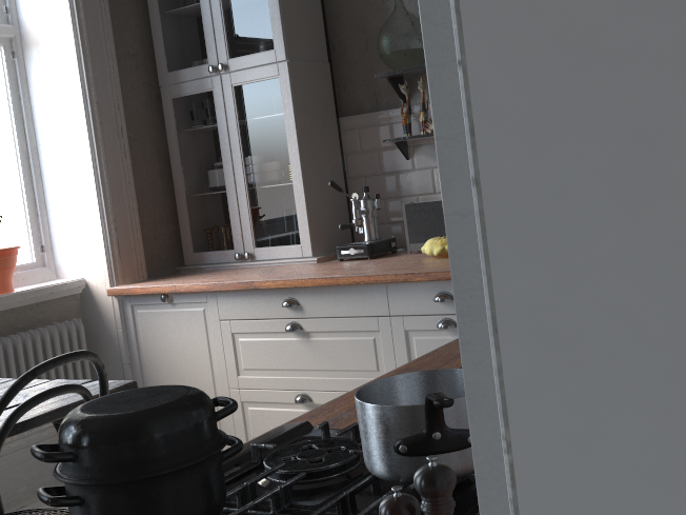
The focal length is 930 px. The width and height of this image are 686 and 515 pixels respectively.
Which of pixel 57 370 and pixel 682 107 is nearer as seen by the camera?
pixel 682 107

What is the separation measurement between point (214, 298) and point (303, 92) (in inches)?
40.9

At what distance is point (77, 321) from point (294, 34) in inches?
65.9

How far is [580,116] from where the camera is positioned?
0.42 m

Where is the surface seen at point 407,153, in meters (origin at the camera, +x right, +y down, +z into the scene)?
(0.30, -0.49, 4.34)

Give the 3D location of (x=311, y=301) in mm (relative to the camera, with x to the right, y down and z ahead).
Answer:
(-124, 177, 3769)

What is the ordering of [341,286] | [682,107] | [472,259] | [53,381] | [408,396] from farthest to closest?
1. [341,286]
2. [53,381]
3. [408,396]
4. [472,259]
5. [682,107]

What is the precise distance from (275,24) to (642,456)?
13.1ft

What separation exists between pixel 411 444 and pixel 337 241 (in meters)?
3.41

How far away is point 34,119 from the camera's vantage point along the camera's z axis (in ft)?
14.9

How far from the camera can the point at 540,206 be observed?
0.44 m

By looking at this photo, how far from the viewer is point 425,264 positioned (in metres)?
3.63

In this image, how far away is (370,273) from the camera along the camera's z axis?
358 centimetres

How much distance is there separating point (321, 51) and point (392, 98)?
0.41 m

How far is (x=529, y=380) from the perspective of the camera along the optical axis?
0.45 meters

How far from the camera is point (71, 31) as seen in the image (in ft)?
14.2

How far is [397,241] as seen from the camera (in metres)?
4.45

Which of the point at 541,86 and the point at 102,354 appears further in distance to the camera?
the point at 102,354

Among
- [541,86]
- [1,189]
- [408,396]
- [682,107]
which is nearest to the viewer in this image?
[682,107]

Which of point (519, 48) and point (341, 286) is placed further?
point (341, 286)

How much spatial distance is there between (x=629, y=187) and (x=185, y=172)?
4367mm

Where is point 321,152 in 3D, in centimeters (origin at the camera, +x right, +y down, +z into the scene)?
(-10, -50, 439)

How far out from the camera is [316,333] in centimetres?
379
